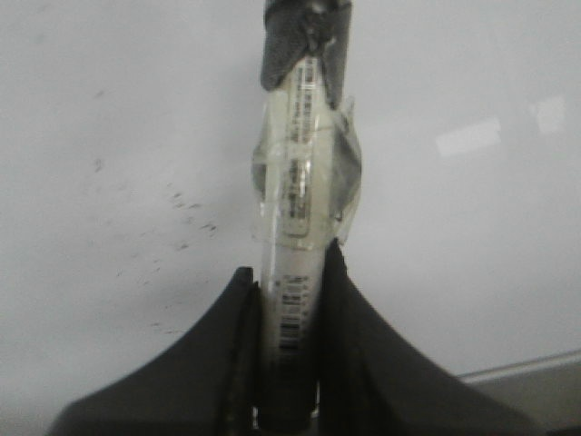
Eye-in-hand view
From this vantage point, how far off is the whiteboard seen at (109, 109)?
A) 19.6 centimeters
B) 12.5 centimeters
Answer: A
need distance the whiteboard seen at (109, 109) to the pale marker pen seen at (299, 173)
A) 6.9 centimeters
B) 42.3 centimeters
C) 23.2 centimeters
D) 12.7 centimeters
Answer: D
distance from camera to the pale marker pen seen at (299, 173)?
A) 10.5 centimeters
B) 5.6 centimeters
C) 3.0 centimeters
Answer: A
